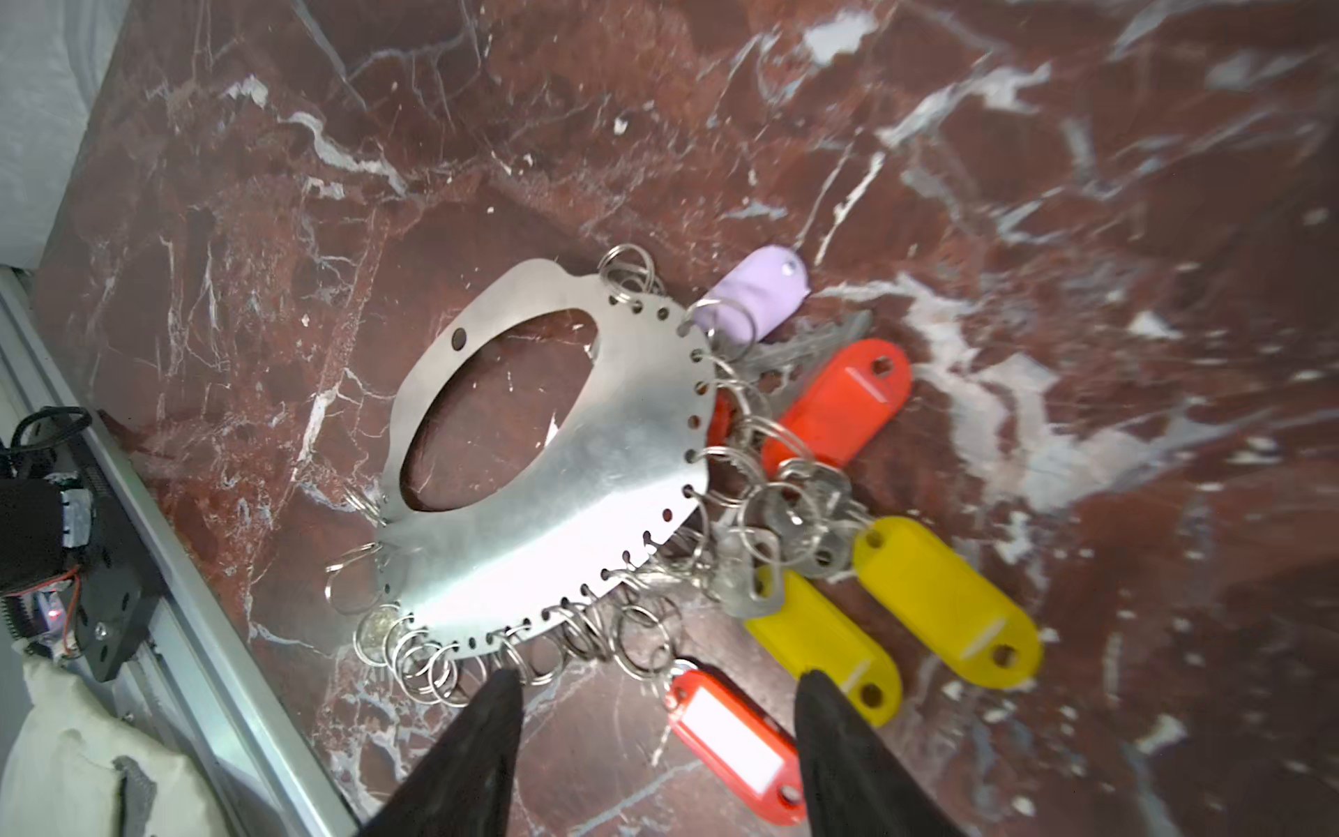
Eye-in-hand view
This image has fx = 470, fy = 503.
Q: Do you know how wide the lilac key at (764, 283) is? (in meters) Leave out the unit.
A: 0.022
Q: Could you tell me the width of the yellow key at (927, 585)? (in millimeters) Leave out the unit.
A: 22
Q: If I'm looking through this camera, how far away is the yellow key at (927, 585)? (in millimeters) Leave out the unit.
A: 124
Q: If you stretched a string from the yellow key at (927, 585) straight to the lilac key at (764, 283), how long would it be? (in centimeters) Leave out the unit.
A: 9.3
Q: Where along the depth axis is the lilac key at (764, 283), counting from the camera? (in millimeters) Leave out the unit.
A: 149
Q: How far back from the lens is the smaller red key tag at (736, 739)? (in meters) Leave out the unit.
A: 0.142
